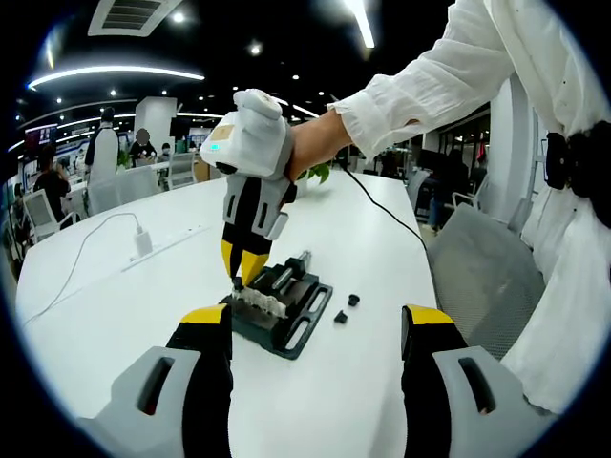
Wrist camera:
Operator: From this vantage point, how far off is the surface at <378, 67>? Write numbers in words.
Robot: Three hundred nine centimetres.
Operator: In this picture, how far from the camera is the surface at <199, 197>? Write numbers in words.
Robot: Eighty centimetres.
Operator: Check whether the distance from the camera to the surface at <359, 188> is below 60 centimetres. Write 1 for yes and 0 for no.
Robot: 0
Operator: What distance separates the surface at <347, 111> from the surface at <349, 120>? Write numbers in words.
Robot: One centimetre.
